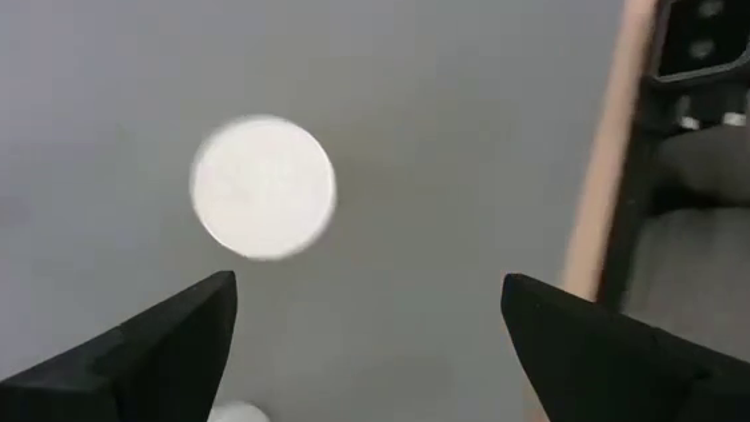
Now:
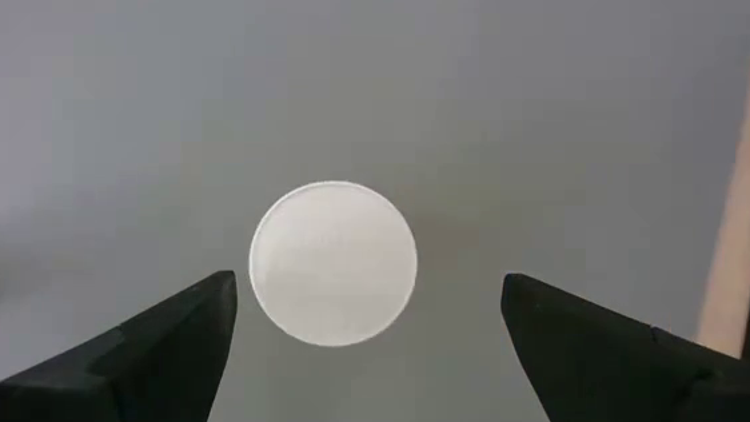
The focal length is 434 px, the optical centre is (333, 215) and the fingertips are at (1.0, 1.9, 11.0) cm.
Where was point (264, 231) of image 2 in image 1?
[203, 160]
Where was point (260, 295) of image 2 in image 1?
[203, 216]
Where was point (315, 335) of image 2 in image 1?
[250, 248]
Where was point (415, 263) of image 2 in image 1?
[332, 187]
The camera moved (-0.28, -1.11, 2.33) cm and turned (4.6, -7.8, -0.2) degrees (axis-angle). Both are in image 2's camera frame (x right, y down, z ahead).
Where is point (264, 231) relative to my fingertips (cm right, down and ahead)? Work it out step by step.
Match in image 1: (203, 160)
Lens distortion: small
Without the rotation = (203, 160) rotated by (-4.6, 7.8, 0.2) degrees = (266, 196)
Disparity in y = 196 - 231 = -35 px
Pixels from centre = 196 - 215 = -19 px
Depth = (focal length · move down - pixels from centre · move ahead) / disparity = (434 · (-1.11) - (-19) · 2.33) / (-35) = (-481.74 - (-44.27)) / (-35) = -437.47 / (-35) = 12.5 cm
Right of the camera = (x - centre x) · depth / focal length = (264 - 333) · 12.5 / 434 = -2.0 cm
Down from the camera = (y - centre y) · depth / focal length = (231 - 215) · 12.5 / 434 = 0.5 cm
From the fingertips = (right, down, depth) - fingertips = (-2.0, 0.5, 12.5) - (1.0, 1.9, 11.0) = (-3.0, -1.4, 1.5) cm
Would the fingertips close on that exact spot? no
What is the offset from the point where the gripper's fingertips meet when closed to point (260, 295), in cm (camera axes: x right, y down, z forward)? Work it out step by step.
Match in image 1: (203, 216)
Lens distortion: small
Without the rotation = (203, 216) rotated by (-4.6, 7.8, 0.2) degrees = (265, 250)
Disparity in y = 250 - 295 = -45 px
Pixels from centre = 250 - 215 = 35 px
Depth = (focal length · move down - pixels from centre · move ahead) / disparity = (434 · (-1.11) - 35 · 2.33) / (-45) = (-481.74 - 81.55) / (-45) = -563.29 / (-45) = 12.5 cm
Right of the camera = (x - centre x) · depth / focal length = (260 - 333) · 12.5 / 434 = -2.1 cm
Down from the camera = (y - centre y) · depth / focal length = (295 - 215) · 12.5 / 434 = 2.3 cm
From the fingertips = (right, down, depth) - fingertips = (-2.1, 2.3, 12.5) - (1.0, 1.9, 11.0) = (-3.1, 0.4, 1.5) cm
Would the fingertips close on that exact spot? maybe
